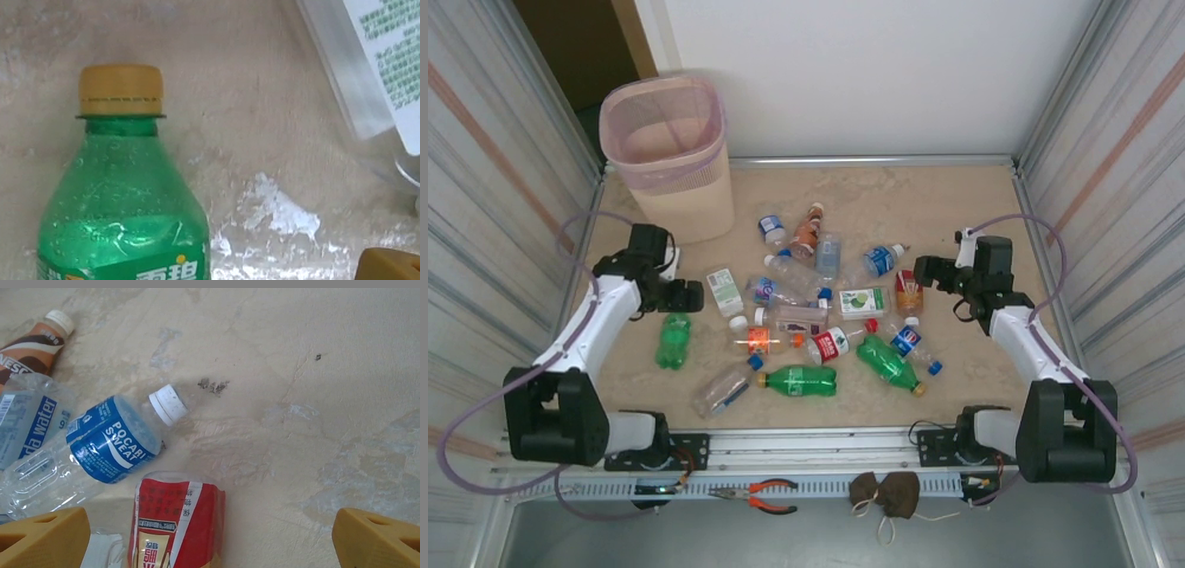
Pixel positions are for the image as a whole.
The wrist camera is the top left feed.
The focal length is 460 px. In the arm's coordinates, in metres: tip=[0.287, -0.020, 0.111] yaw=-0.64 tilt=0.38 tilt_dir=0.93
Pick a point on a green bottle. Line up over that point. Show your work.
Green bottle: pixel (124, 272)
Where the gripper would land: (152, 199)
Gap right in the picture ≈ -0.009 m
Gap up in the picture ≈ -0.019 m
Picture right, in the arm's axes = (cos(yaw), sin(yaw)) = (cos(-0.64), sin(-0.64)) = (0.802, -0.597)
Picture up, in the arm's axes = (-sin(yaw), cos(yaw)) = (0.597, 0.802)
Move = gap right × picture right + gap up × picture up = -0.009 × (0.802, -0.597) + (-0.019) × (0.597, 0.802) = (-0.019, -0.010) m
New position = tip + move = (0.287, -0.020) + (-0.019, -0.010) = (0.268, -0.030) m
Distance to move = √((-0.019)² + (-0.010)²) = 0.021 m
Lined up to begin with (within 0.02 m)? 0.021 ≥ 0.02, so no
